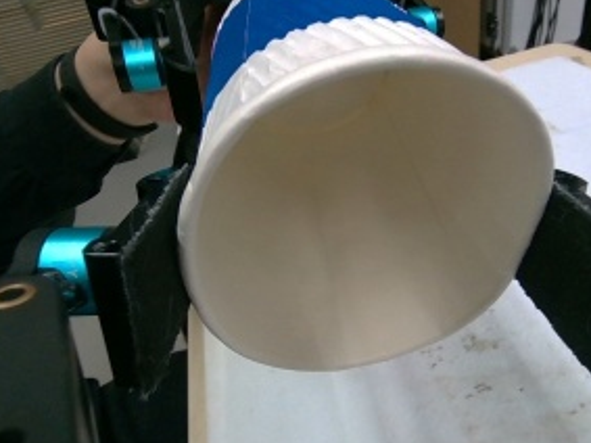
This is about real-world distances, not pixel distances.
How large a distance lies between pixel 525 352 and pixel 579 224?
8.66 inches

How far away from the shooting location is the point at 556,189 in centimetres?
9.0

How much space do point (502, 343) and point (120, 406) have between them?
322 mm

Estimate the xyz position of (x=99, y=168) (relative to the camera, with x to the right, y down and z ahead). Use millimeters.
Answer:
(-127, -35, 300)

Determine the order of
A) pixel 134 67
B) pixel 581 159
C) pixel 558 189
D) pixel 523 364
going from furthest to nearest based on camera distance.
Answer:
pixel 581 159 → pixel 523 364 → pixel 134 67 → pixel 558 189

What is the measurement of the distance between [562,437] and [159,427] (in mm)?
304

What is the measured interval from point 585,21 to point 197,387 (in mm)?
1483

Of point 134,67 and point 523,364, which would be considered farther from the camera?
point 523,364

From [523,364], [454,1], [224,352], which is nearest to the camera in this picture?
[523,364]

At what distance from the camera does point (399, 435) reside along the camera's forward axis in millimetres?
247

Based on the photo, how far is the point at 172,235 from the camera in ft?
0.294

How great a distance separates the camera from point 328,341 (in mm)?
106

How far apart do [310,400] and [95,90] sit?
0.719 feet

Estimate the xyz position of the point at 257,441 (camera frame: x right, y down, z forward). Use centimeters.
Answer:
(-2.1, 12.7, 26.3)

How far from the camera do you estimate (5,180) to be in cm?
29.6

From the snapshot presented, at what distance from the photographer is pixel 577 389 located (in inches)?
9.60

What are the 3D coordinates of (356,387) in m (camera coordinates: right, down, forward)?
(0.037, 0.101, 0.276)

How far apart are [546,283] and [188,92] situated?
10.5 centimetres

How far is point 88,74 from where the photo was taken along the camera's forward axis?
9.98 inches

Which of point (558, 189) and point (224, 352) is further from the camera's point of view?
point (224, 352)

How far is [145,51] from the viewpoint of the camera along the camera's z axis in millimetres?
138

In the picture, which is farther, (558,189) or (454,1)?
(454,1)

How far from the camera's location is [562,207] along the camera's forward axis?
8.8 cm
